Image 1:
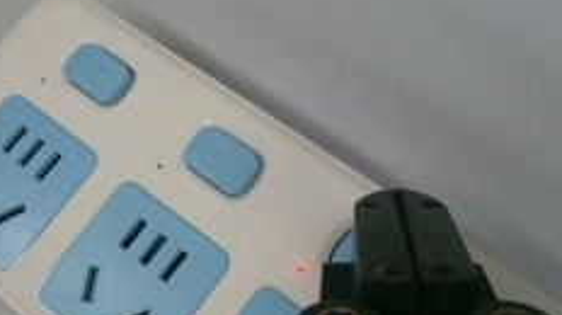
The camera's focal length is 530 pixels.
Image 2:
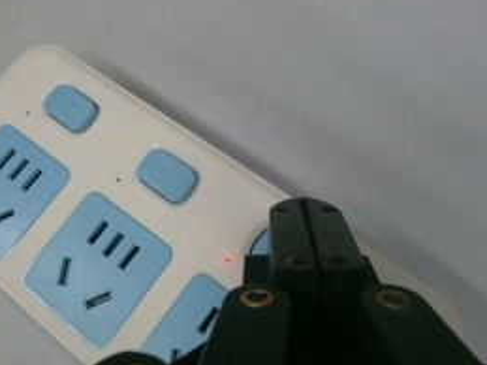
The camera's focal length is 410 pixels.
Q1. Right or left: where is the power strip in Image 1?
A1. left

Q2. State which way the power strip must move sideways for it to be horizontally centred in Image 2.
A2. right

